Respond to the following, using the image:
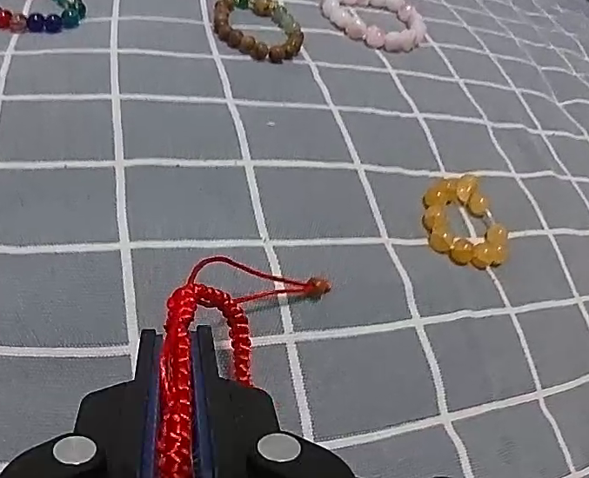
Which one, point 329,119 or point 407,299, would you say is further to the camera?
point 329,119

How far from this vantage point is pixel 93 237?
169 millimetres

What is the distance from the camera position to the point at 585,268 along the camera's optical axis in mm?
240

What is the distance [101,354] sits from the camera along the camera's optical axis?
5.76 inches

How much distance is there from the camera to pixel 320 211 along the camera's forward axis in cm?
20.6

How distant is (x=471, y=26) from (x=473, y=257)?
23.4cm

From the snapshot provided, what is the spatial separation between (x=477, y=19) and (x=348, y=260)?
290mm

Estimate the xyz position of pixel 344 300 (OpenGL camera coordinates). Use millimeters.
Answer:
(18, -21, -185)

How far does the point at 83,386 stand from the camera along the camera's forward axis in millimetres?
139

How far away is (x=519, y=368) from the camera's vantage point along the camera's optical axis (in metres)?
0.192

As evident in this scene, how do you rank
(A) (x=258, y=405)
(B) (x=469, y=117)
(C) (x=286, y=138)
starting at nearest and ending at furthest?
1. (A) (x=258, y=405)
2. (C) (x=286, y=138)
3. (B) (x=469, y=117)

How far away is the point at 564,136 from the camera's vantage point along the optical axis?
1.013ft

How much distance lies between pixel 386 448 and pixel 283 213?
0.092 m

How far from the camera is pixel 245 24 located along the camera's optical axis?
0.279m

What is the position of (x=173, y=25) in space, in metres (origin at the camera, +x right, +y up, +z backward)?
(-0.060, 0.111, -0.258)

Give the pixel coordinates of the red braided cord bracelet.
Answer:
(182, 399)

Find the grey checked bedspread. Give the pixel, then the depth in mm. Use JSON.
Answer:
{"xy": [90, 138], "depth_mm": 192}

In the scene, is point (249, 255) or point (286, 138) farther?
point (286, 138)

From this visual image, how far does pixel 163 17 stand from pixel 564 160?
245 mm
